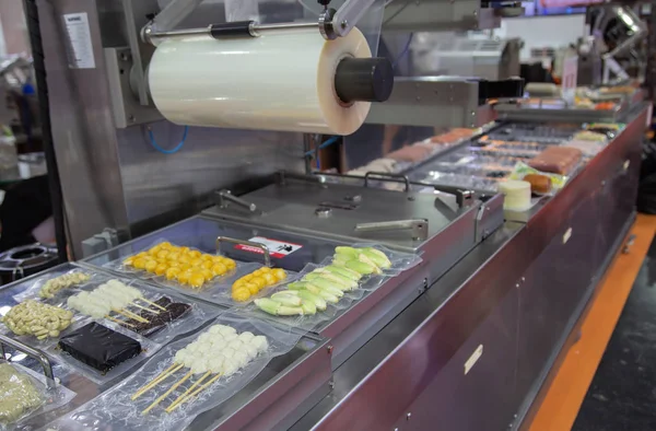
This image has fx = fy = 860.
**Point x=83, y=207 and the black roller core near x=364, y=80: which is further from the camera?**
point x=83, y=207

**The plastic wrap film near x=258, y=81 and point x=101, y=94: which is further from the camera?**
point x=101, y=94

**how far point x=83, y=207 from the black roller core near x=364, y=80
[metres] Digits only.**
0.757

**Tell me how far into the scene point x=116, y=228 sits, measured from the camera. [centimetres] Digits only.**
180.7

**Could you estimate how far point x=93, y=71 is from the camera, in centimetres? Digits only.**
171.3

